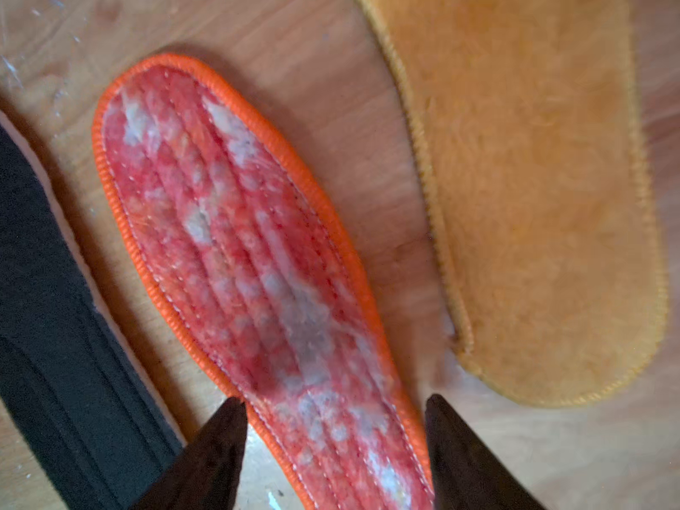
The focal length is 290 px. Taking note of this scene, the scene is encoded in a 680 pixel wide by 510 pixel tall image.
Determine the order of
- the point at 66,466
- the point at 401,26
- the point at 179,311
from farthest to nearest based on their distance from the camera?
the point at 66,466
the point at 179,311
the point at 401,26

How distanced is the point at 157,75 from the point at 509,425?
166 mm

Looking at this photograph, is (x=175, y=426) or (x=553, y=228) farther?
(x=175, y=426)

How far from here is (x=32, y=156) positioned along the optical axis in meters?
0.105

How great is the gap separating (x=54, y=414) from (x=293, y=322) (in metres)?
0.121

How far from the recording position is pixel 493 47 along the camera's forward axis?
0.082 m

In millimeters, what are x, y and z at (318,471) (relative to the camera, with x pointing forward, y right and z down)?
(111, -9, 77)

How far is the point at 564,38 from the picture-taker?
0.266 feet

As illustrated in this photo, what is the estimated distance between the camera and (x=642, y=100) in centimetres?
8.3

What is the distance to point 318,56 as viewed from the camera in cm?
9.0

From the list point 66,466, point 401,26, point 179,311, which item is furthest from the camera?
point 66,466

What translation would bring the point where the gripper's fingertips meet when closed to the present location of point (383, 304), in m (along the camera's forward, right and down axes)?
(0.007, 0.017, -0.032)

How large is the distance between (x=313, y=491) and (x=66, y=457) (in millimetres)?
114

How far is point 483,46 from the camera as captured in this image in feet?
0.271

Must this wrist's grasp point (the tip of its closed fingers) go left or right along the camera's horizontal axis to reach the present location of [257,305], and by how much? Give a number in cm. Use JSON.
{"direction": "left", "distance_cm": 2.8}

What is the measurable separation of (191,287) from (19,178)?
7.9 cm

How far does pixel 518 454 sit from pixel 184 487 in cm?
11.1

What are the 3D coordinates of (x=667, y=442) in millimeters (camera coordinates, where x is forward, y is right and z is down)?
(101, 111, 59)

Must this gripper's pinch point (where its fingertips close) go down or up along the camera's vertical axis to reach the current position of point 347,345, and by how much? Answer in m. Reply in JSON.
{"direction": "up", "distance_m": 0.019}

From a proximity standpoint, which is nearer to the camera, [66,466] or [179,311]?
[179,311]

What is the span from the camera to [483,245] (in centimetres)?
9.3

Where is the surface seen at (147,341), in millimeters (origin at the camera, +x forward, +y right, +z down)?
(118, -80, 34)

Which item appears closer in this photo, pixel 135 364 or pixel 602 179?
pixel 602 179

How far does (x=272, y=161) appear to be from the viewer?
9.2cm

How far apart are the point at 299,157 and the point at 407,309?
62 mm

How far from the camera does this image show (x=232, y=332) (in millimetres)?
104

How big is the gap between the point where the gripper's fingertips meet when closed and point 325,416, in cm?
1.4
